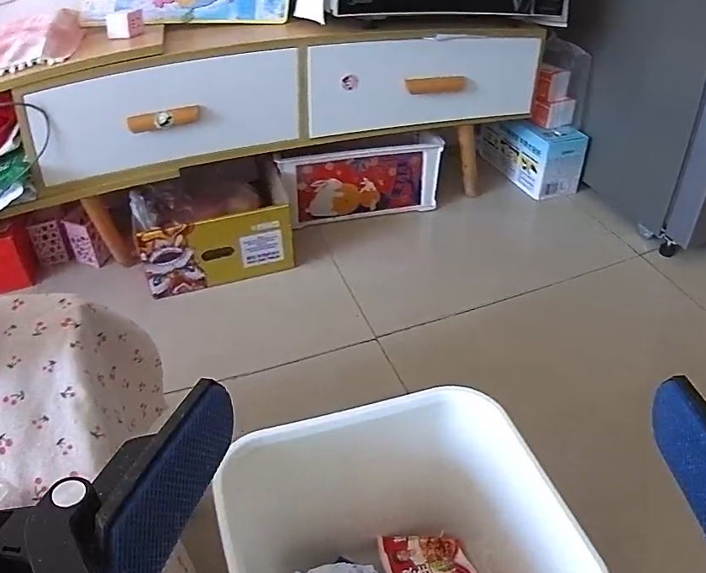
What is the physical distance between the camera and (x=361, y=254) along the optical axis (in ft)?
3.224

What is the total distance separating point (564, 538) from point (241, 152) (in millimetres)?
773

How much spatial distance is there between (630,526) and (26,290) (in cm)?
110.9

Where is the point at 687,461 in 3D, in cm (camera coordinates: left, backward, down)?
(-6.1, -7.9, 3.5)

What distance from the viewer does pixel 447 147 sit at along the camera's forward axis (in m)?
1.111

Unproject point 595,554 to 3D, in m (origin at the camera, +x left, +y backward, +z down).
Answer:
(-0.149, -0.280, 0.181)

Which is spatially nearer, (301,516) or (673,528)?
(301,516)

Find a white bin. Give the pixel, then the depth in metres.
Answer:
[534, 466], 0.339 metres

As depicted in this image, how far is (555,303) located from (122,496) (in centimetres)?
88.9

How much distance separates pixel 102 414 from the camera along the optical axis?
0.342 meters

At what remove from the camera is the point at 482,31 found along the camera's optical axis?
33.82 inches

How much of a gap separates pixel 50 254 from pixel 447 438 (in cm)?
91.5

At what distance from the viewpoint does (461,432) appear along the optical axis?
409 millimetres

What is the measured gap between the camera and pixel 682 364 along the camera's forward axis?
2.406ft

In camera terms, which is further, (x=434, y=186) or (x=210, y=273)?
(x=434, y=186)

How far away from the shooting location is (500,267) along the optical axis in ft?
3.123

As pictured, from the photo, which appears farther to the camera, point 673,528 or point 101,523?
point 673,528

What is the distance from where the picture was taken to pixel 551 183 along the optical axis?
112.2 cm
